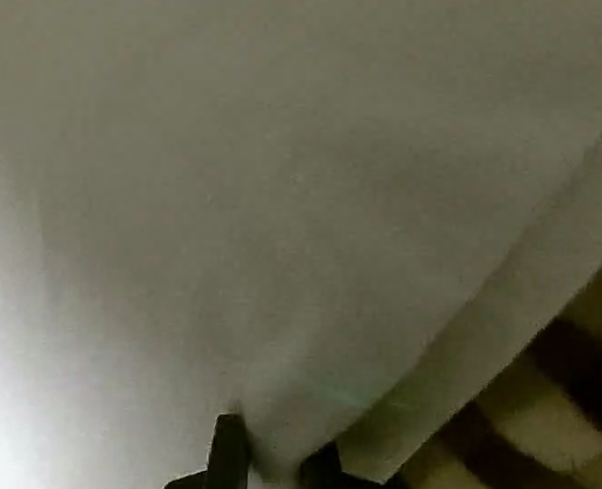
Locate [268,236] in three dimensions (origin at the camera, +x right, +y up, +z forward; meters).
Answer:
(-0.005, 0.001, 0.091)

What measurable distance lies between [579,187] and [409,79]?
0.090ft

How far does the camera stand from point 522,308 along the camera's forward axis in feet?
0.259

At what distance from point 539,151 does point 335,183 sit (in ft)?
0.099

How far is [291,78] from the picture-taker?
3.14 inches

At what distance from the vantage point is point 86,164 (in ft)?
0.332

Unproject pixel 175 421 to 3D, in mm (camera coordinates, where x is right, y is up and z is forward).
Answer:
(-28, -39, 117)

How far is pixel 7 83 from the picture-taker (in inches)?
4.01

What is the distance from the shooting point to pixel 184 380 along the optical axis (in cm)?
11.0

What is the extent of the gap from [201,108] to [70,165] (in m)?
0.034

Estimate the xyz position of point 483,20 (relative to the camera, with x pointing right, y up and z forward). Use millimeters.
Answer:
(24, 30, 66)

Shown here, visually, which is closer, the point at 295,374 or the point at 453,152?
the point at 453,152

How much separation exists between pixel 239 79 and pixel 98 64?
29mm

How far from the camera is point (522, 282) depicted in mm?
78

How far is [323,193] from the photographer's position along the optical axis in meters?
0.085

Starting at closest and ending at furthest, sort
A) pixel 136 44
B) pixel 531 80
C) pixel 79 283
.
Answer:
pixel 531 80 → pixel 136 44 → pixel 79 283

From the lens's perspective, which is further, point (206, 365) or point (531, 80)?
point (206, 365)

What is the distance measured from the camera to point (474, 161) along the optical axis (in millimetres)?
74

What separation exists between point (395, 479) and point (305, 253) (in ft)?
0.159

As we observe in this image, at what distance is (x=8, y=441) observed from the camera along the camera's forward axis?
155mm

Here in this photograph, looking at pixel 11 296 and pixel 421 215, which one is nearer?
pixel 421 215

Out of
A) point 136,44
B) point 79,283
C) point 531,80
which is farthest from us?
point 79,283

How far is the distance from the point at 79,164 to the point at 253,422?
6.1 centimetres
